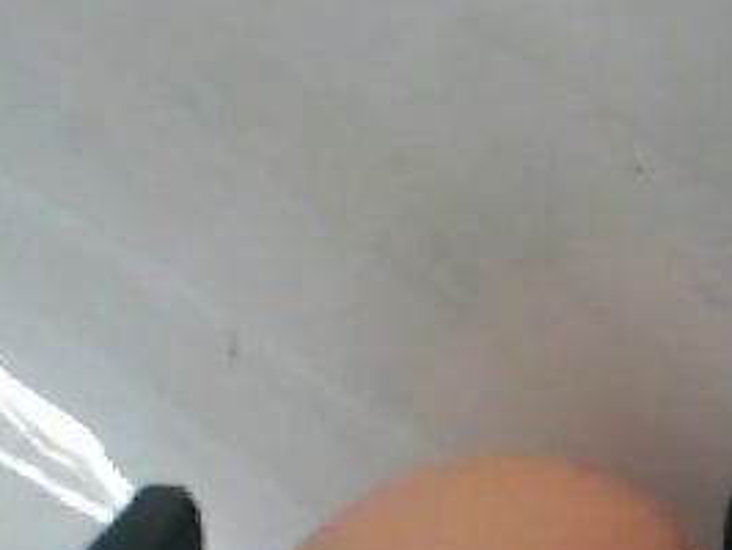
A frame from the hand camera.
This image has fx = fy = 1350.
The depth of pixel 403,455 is 0.142 m.
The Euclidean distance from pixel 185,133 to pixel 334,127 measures 0.018 m.
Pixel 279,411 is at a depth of 0.147 m.
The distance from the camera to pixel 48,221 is 0.152 m.
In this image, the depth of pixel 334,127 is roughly 0.129 m.
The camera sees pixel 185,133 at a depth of 0.138 m.
